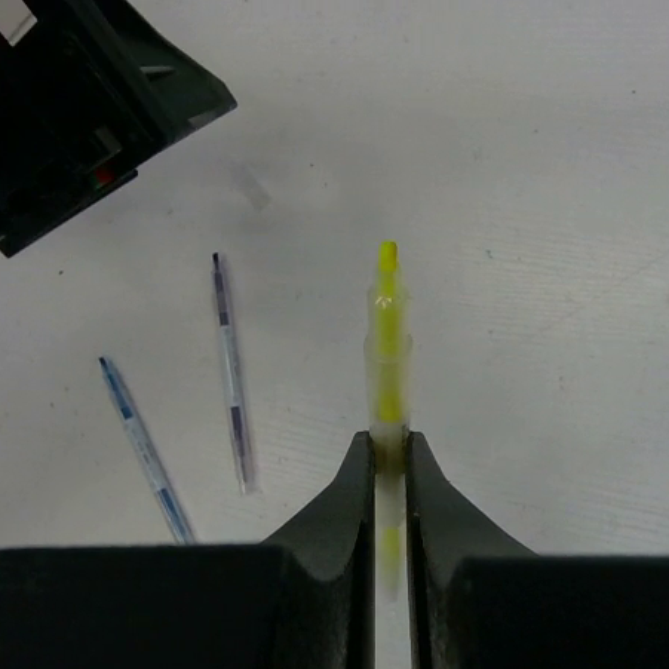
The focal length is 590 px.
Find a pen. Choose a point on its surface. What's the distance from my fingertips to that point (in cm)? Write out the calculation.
Where the fingertips would meet: pixel (393, 434), depth ≈ 14.9 cm
Pen: pixel (224, 313), depth ≈ 34.8 cm
Forward = object depth − fingertip depth = 34.8 − 14.9 = 19.9 cm
Right of the fingertips ≈ -10.3 cm
Down from the fingertips ≈ -4.8 cm
Distance = √(forward² + right² + down²) = √(19.9² + (-10.3)² + (-4.8)²) = 22.9 cm
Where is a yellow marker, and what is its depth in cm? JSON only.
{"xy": [389, 476], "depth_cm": 13.1}
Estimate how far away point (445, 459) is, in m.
0.322
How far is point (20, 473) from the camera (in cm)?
38.3
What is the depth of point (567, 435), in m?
0.308
